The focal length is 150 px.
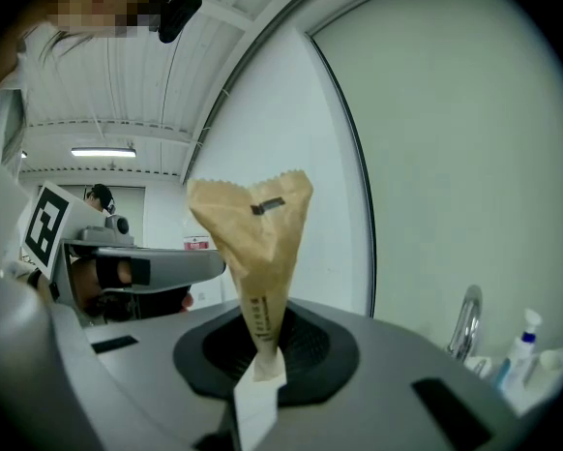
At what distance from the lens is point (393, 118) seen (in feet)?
1.19

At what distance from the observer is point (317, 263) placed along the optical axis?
0.44m

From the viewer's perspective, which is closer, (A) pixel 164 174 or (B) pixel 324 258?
(B) pixel 324 258

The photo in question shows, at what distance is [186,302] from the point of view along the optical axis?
123 millimetres

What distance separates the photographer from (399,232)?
37.6 centimetres

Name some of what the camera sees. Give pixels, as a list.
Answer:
- packet (253,241)

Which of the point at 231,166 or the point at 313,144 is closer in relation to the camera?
the point at 313,144

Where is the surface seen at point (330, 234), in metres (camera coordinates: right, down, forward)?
(0.140, 0.026, 0.409)

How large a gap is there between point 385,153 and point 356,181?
14.6 centimetres

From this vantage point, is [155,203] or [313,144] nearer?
[313,144]

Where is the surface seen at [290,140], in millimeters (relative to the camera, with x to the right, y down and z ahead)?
(37, -339, 538)

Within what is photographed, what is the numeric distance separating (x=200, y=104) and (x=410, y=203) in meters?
2.31

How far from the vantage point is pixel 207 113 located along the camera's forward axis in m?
1.40

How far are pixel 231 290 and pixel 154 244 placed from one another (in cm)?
322.3

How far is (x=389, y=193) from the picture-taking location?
0.40 m

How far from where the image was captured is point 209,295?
0.94 metres

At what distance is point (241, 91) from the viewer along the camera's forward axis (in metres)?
0.98

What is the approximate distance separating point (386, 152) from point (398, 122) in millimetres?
118
